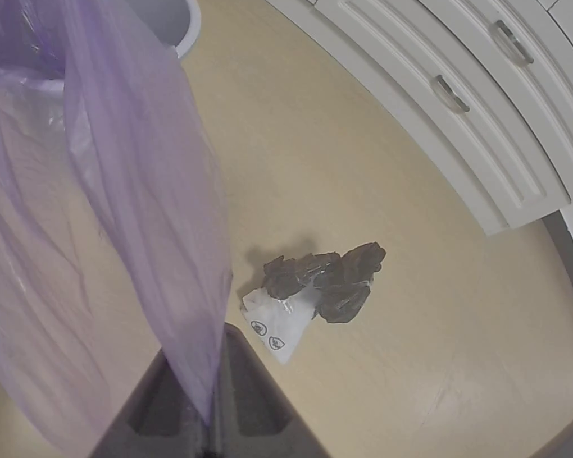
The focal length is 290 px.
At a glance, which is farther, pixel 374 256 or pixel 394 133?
pixel 394 133

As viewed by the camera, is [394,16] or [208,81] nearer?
[208,81]

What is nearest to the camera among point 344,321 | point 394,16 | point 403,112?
point 344,321

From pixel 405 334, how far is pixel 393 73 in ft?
1.908

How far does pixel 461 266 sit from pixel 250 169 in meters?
0.578

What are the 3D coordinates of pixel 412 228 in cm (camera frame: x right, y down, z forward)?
(27.8, 0.4, 65.2)

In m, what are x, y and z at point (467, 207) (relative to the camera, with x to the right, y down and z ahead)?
(0.516, -0.043, 0.802)

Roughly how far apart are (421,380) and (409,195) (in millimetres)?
388

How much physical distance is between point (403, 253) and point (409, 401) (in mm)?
280

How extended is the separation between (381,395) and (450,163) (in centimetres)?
57.7

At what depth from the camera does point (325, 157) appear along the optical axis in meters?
0.583

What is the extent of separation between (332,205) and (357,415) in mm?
359

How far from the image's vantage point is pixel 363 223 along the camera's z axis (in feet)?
1.896

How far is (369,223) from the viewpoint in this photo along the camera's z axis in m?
0.587

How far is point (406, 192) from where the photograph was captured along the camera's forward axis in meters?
0.680

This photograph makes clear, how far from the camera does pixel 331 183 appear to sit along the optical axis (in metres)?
0.567

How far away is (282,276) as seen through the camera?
36.2cm

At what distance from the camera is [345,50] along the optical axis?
70.0cm

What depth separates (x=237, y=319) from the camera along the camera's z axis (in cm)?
38.5

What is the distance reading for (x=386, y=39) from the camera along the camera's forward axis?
61.4cm

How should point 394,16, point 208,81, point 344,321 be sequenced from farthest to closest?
point 394,16
point 208,81
point 344,321

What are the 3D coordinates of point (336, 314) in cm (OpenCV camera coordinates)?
(5.2, 8.7, 30.7)

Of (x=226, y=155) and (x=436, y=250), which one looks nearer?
(x=226, y=155)
